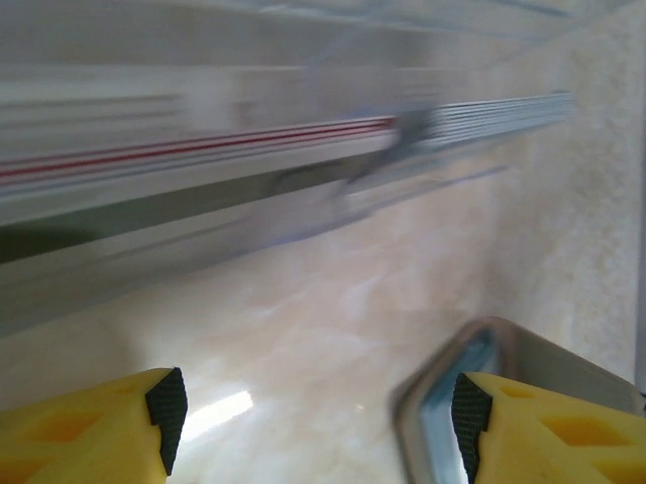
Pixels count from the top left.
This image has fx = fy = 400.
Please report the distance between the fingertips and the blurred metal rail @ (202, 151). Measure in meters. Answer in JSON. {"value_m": 0.063}
